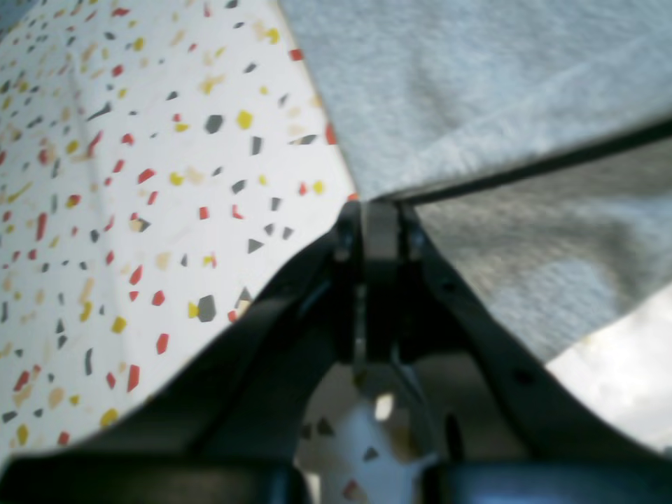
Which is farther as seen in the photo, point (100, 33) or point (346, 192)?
point (100, 33)

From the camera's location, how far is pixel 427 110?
172 mm

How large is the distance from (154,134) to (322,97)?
0.408ft

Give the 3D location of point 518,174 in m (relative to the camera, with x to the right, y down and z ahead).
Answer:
(0.071, -0.030, 0.142)

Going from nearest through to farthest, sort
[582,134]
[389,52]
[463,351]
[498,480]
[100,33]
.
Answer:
[498,480], [463,351], [582,134], [389,52], [100,33]

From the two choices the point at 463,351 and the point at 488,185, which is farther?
the point at 488,185

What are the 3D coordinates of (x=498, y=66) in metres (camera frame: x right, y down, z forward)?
(0.071, -0.081, 0.160)

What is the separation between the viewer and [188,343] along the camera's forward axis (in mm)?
204

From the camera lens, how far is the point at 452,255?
14.4cm

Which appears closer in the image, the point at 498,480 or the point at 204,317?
the point at 498,480

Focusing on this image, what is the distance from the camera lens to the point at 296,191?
196 millimetres

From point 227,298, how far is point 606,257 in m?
0.169

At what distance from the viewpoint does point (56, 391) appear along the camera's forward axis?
24.0 centimetres

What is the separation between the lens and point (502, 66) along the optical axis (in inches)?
6.27

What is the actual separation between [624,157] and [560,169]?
2.2 centimetres

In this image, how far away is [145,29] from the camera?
0.296 meters

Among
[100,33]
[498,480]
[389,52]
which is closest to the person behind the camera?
[498,480]

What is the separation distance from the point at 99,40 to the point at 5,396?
0.268m

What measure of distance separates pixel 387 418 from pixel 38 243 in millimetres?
277

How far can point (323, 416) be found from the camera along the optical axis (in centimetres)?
16.1

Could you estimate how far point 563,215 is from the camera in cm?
13.4

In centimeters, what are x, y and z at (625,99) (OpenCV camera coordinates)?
(10.7, -5.7, 13.0)

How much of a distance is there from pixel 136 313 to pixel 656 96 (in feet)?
0.866
